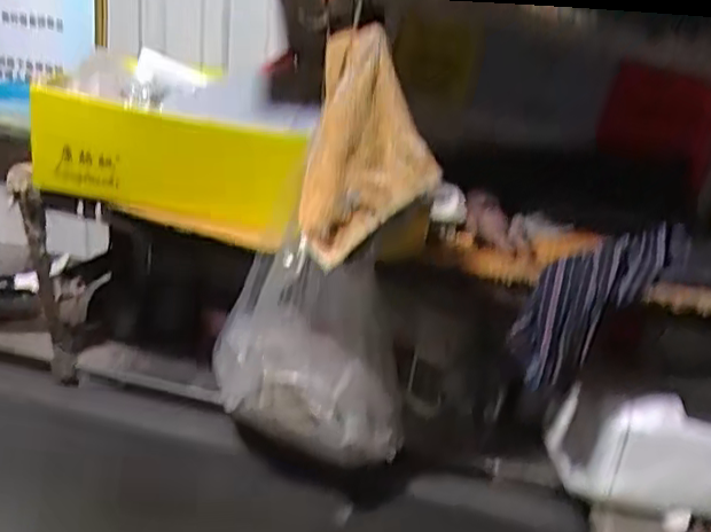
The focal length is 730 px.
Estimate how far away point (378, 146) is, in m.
0.66
